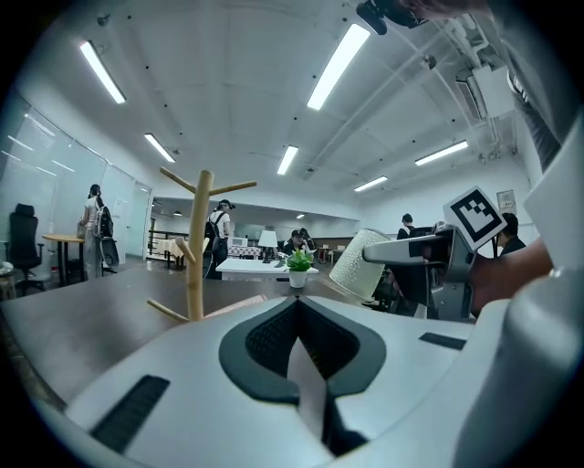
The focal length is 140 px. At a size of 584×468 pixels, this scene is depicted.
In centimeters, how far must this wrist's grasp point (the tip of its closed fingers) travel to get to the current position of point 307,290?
64.9

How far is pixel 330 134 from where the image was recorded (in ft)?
9.39

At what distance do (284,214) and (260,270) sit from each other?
16.280 feet

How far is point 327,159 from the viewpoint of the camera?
3639 mm

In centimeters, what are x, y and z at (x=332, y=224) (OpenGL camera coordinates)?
(179.8, 26.0, -616.4)

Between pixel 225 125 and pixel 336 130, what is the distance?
262.1cm

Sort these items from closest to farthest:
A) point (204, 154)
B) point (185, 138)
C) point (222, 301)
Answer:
1. point (222, 301)
2. point (185, 138)
3. point (204, 154)

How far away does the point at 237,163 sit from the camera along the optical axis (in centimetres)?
417.2

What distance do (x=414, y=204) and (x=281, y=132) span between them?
180.59 inches

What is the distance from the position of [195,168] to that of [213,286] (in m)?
4.86

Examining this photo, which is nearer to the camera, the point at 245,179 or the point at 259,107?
the point at 259,107

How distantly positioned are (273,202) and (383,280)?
4.05m

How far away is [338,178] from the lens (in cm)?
475.8

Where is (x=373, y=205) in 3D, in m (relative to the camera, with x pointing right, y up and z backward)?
(3.309, 1.024, -5.168)

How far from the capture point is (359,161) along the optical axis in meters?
3.61

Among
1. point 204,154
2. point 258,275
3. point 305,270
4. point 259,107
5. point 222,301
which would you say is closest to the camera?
point 222,301

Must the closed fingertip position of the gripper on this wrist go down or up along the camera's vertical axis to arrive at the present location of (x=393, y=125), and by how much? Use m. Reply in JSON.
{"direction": "up", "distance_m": 2.244}

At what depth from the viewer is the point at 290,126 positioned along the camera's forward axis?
2.75 meters

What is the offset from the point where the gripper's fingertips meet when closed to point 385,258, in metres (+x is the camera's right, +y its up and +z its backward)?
(0.109, 0.018, -0.044)

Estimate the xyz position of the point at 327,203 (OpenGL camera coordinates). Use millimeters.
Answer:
(1360, 1074, -5398)

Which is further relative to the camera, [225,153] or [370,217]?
[370,217]

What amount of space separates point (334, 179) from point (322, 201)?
3.168 ft

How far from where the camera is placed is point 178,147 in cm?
307.1

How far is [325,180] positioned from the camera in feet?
16.44

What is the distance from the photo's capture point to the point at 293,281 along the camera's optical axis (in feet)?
2.43

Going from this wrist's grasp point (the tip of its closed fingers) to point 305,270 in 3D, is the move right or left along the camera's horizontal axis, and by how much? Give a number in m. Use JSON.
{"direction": "right", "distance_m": 0.058}

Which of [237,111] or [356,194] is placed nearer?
[237,111]
